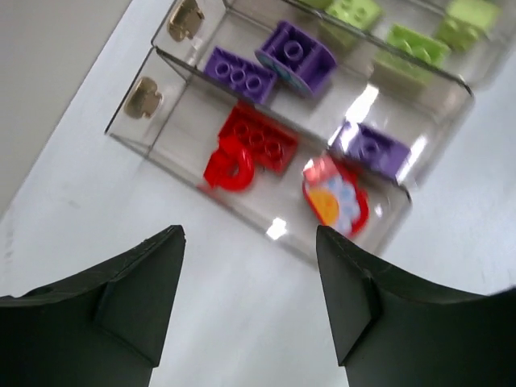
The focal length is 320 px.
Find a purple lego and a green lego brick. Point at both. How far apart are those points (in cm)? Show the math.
Purple lego: pixel (300, 58), depth ≈ 24.8 cm
Green lego brick: pixel (470, 18), depth ≈ 23.1 cm
Offset in the image plane ≈ 12.6 cm
Depth offset = 24.8 - 23.1 = 1.7 cm
Distance = √(offset in the image plane² + depth offset²) = √(12.6² + 1.7²) = 12.7 cm
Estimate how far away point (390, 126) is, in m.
0.271
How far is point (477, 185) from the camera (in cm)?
25.7
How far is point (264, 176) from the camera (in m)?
0.290
